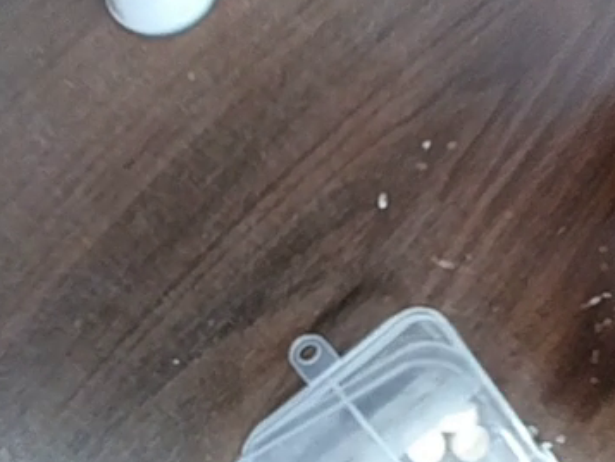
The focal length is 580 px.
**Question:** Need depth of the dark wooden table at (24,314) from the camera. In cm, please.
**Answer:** approximately 14.6 cm

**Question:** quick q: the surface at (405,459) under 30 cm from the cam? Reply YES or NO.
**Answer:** YES

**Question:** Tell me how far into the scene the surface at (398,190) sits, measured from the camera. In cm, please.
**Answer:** approximately 16.2 cm

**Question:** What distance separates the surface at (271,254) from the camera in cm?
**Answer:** approximately 15.6 cm

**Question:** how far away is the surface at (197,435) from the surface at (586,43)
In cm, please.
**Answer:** approximately 17.6 cm

